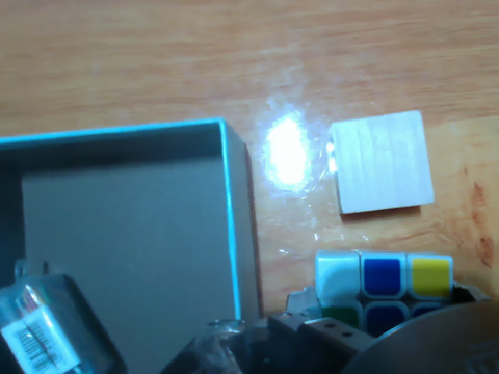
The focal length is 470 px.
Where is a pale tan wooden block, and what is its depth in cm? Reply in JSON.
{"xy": [385, 178], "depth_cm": 24.7}
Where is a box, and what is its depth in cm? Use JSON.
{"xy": [111, 203], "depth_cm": 29.8}
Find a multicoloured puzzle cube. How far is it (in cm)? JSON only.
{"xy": [379, 287], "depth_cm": 17.2}
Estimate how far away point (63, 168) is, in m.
0.298
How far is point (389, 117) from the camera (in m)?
0.249
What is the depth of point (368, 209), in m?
0.246
